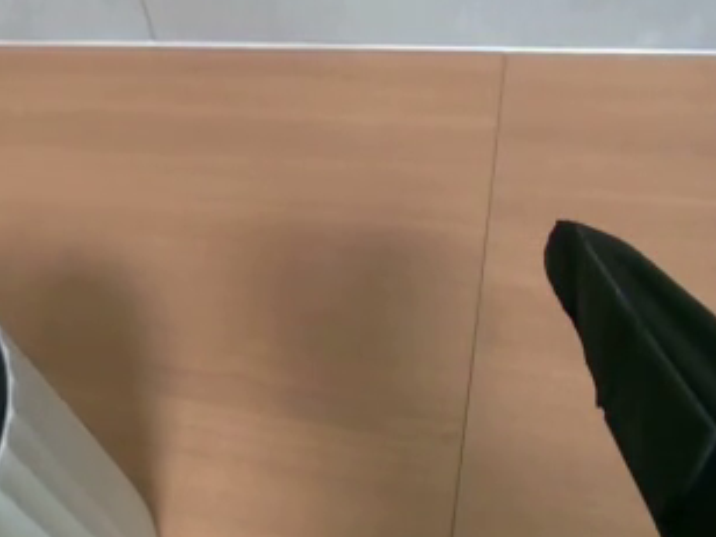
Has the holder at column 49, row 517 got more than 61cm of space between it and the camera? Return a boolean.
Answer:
False
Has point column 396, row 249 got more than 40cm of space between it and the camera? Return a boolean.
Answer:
True
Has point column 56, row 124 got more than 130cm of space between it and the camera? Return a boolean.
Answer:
False
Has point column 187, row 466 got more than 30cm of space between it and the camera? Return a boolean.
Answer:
True
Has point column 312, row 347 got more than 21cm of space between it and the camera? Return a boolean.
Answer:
True
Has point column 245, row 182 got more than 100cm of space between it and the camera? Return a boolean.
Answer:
False
